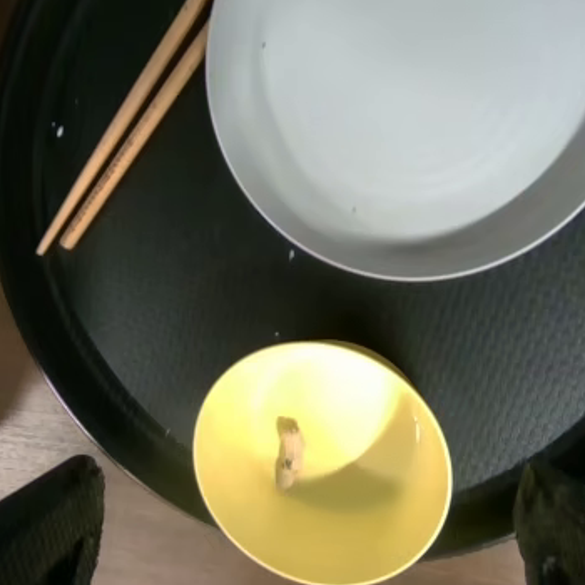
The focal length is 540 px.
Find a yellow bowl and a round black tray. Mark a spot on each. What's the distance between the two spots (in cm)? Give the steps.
Yellow bowl: at (338, 530), depth ≈ 26.3 cm
Round black tray: at (554, 348), depth ≈ 25.6 cm
Difference across the image ≈ 13.5 cm
Depth difference = 26.3 - 25.6 = 0.7 cm
Total distance = sqrt(difference across the image^2 + depth difference^2) = sqrt(13.5^2 + 0.7^2) = 13.5 cm
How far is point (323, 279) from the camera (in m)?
0.278
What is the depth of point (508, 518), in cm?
26.4
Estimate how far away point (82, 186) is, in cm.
29.6
